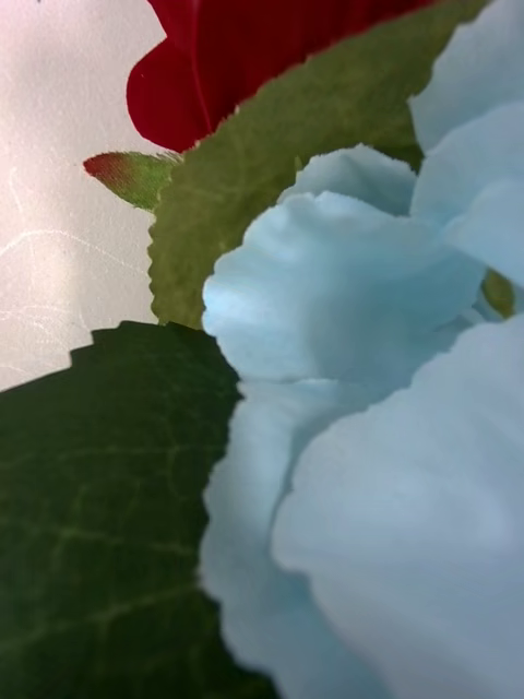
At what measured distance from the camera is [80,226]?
0.339 ft

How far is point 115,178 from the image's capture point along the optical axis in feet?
0.236

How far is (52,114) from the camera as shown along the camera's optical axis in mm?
100

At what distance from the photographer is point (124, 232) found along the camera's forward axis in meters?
0.105

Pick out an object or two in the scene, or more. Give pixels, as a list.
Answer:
- dark leaf (98, 514)
- red petal (251, 55)

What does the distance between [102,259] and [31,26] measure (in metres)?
0.054

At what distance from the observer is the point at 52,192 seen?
0.334 feet

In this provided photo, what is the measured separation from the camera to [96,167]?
7.1 cm

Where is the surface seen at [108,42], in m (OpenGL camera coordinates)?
(-0.035, 0.072, -0.099)

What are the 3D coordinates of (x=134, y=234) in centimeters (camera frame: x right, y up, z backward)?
(-3.1, 2.8, -10.5)

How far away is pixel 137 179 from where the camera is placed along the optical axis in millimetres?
71

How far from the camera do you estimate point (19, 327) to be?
10.5 cm

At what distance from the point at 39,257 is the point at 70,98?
0.038m

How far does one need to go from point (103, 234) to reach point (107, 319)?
0.021 m
